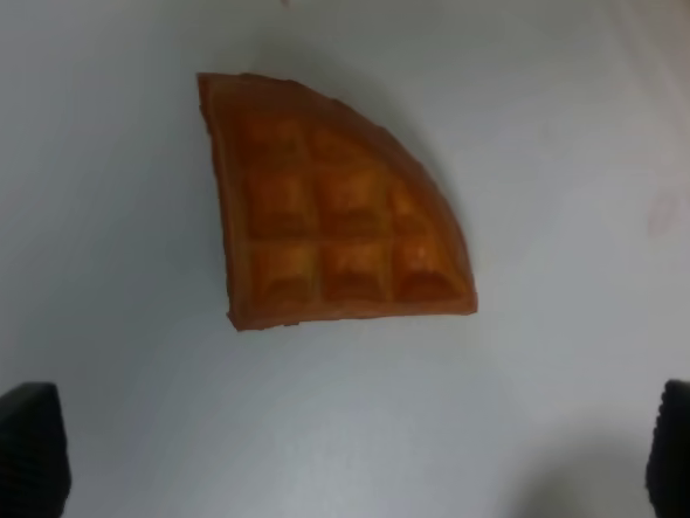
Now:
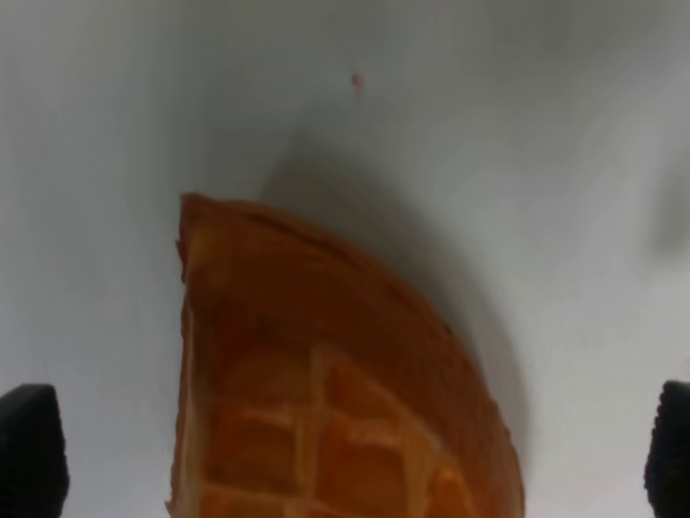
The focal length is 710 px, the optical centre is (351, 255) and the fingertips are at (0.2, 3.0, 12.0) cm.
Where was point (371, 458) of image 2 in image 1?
[347, 192]
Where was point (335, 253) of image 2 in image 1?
[295, 86]
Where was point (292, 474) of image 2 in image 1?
[303, 221]
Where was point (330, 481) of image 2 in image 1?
[327, 218]
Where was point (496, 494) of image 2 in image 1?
[430, 201]
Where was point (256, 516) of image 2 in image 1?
[288, 261]
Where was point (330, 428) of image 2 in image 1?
[318, 176]
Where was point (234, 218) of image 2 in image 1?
[230, 75]
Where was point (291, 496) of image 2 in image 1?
[306, 238]
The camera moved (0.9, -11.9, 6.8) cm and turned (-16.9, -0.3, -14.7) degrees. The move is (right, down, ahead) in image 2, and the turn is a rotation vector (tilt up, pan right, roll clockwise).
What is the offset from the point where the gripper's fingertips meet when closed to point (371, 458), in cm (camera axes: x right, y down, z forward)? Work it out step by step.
Match in image 1: (347, 192)
Lens distortion: small
Without the rotation = (347, 192) rotated by (16.9, 0.3, 14.7) degrees = (396, -27)
Shift in y = -27 - 458 = -485 px
Pixels from centre = -27 - 255 = -282 px
Depth = (focal length * move down - pixels from centre * move ahead) / shift = (710 * (-11.9) - (-282) * 6.8) / (-485) = (-8449 - (-1917.6)) / (-485) = -6531.4 / (-485) = 13.5 cm
Right of the camera = (x - centre x) * depth / focal length = (371 - 351) * 13.5 / 710 = 0.4 cm
Down from the camera = (y - centre y) * depth / focal length = (458 - 255) * 13.5 / 710 = 3.9 cm
From the fingertips = (right, down, depth) - fingertips = (0.4, 3.9, 13.5) - (0.2, 3.0, 12.0) = (0.2, 0.9, 1.5) cm
Would closing now pinch that exact spot? maybe
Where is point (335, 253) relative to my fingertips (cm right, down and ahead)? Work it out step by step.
Match in image 1: (295, 86)
Lens distortion: small
Without the rotation = (295, 86) rotated by (16.9, 0.3, 14.7) degrees = (371, -167)
Shift in y = -167 - 253 = -420 px
Pixels from centre = -167 - 255 = -422 px
Depth = (focal length * move down - pixels from centre * move ahead) / shift = (710 * (-11.9) - (-422) * 6.8) / (-420) = (-8449 - (-2869.6)) / (-420) = -5579.4 / (-420) = 13.3 cm
Right of the camera = (x - centre x) * depth / focal length = (335 - 351) * 13.3 / 710 = -0.3 cm
Down from the camera = (y - centre y) * depth / focal length = (253 - 255) * 13.3 / 710 = 0.0 cm
From the fingertips = (right, down, depth) - fingertips = (-0.3, 0.0, 13.3) - (0.2, 3.0, 12.0) = (-0.5, -3.0, 1.3) cm
Would closing now pinch that exact spot? no
